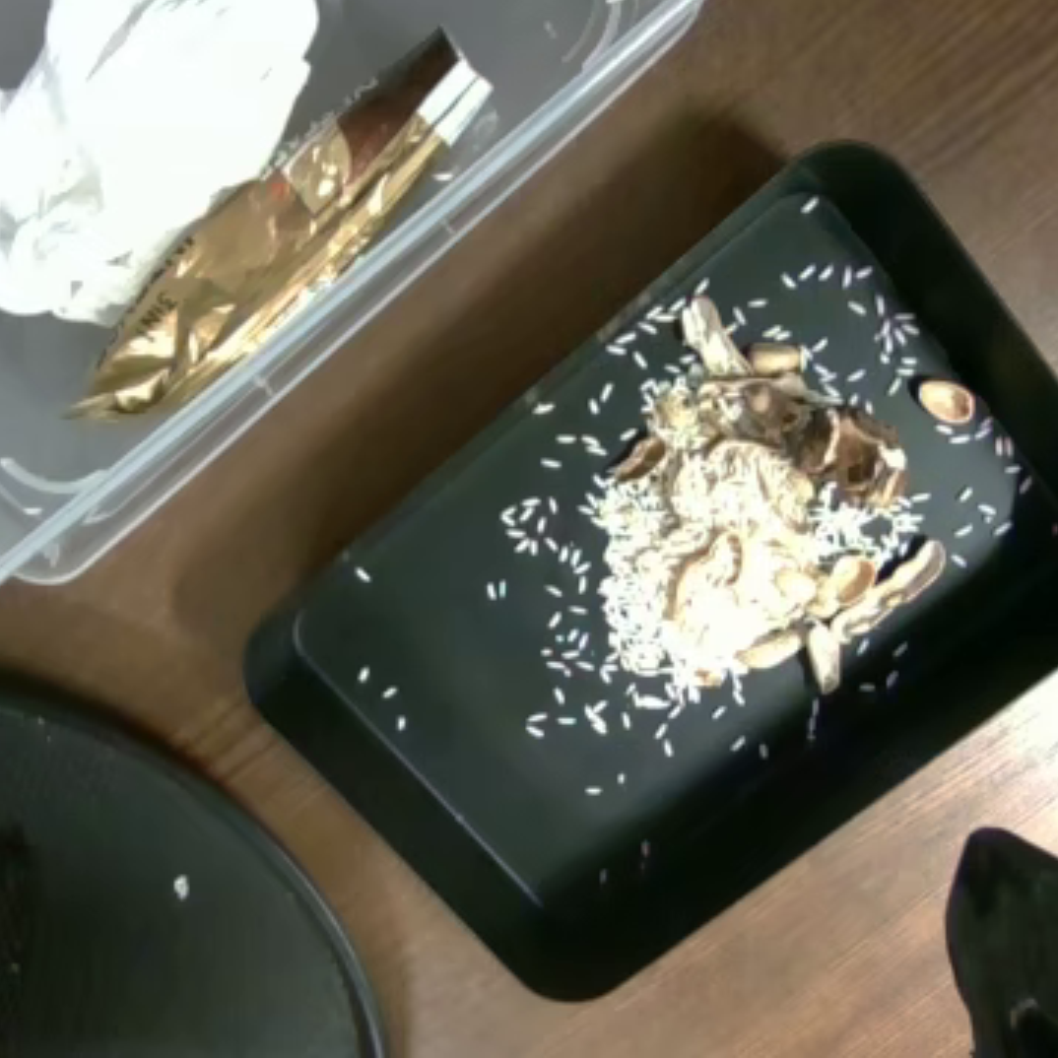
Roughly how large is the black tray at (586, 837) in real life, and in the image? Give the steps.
Real span ≈ 28.2 cm
Edges: (410, 861), (1024, 334)
Span in pixels = √((1024 - 410)² + (861 - 334)²) = 809 px
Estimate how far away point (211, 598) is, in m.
0.369
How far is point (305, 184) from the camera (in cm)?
30.4
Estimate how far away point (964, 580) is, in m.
0.352
